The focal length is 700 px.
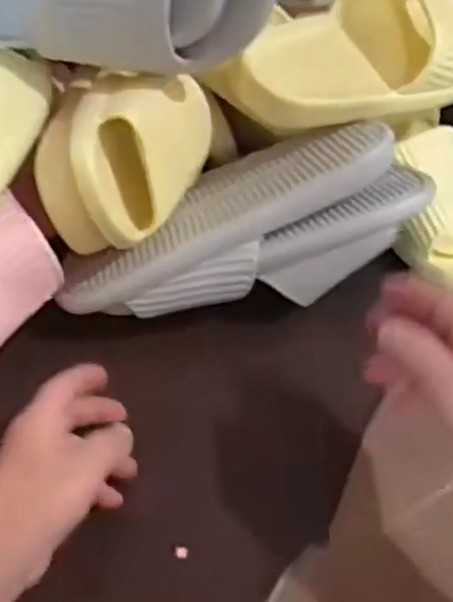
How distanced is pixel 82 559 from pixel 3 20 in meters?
0.352

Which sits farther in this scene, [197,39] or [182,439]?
[182,439]

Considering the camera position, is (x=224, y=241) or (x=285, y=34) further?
(x=285, y=34)

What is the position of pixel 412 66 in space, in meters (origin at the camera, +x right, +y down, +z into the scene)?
(0.136, -0.172, 0.533)

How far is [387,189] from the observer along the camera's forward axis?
508 millimetres

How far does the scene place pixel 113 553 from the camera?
0.414m

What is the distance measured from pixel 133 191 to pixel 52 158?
0.059m

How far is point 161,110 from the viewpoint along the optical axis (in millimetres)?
450

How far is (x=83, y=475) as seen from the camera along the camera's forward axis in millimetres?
368

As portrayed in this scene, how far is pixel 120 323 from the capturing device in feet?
1.751

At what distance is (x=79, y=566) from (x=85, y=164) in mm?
238

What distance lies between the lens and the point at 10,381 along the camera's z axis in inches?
19.67

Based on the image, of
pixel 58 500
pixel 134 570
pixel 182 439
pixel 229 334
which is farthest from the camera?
pixel 229 334

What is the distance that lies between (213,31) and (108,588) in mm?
336

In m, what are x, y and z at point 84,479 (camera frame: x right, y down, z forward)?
(-0.077, 0.096, 0.369)

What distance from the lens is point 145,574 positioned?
1.337ft

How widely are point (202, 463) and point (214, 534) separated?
1.94 inches

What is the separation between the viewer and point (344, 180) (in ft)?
1.608

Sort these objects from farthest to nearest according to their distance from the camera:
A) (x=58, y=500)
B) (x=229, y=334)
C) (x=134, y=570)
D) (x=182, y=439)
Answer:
(x=229, y=334), (x=182, y=439), (x=134, y=570), (x=58, y=500)

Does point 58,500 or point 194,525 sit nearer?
point 58,500

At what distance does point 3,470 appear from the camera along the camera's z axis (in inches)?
13.67

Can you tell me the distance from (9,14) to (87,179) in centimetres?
14.3

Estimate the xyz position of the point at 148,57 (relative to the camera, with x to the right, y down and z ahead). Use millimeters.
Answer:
(-50, -156, 454)
